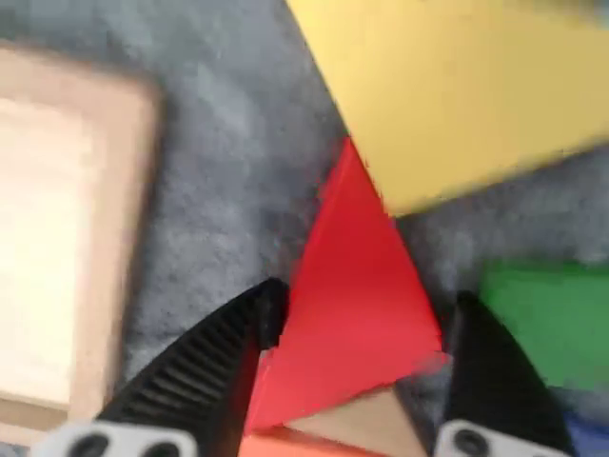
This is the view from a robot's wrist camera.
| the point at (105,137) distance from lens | 93 mm. |
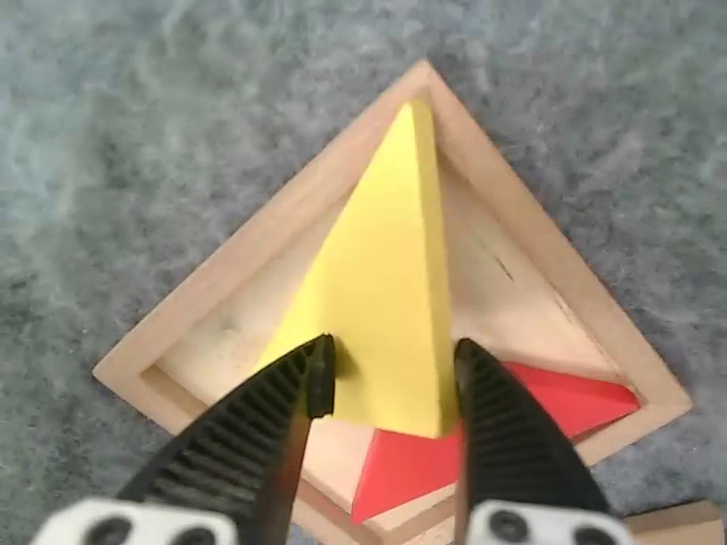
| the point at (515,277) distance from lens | 136 mm. |
